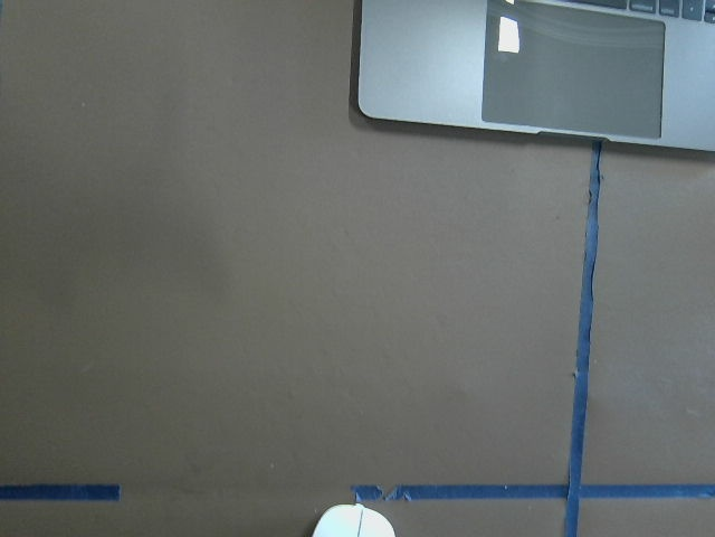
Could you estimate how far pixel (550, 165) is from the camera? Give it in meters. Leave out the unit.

0.367

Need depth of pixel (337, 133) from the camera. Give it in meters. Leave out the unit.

0.343

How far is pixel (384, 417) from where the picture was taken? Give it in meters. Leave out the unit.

0.349

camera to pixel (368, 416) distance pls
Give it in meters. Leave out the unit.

0.347

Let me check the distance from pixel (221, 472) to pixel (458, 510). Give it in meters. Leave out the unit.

0.162

